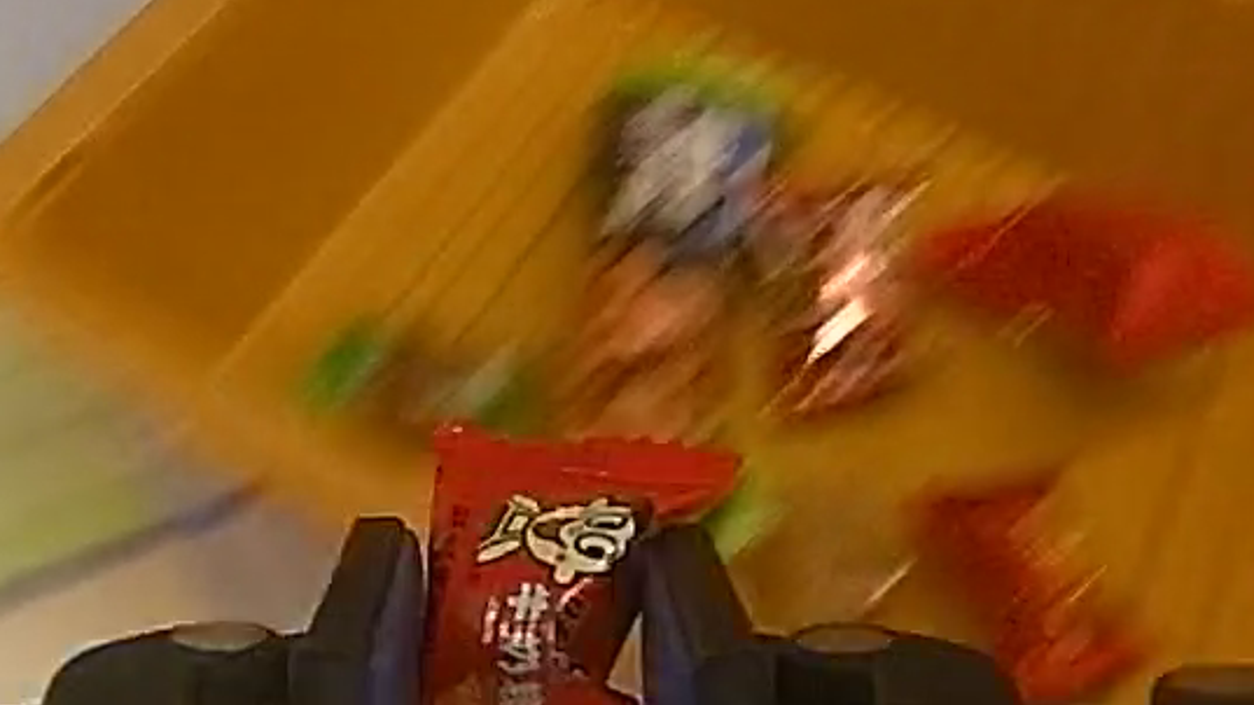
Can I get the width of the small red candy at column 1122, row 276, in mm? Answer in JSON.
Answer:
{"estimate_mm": 29}
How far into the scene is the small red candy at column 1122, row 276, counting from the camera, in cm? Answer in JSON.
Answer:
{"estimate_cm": 31.8}
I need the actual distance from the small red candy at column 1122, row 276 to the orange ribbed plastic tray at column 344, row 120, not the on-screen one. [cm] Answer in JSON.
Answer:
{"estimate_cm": 15.9}
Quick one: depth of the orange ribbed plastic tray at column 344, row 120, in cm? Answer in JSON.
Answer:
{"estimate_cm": 35.8}
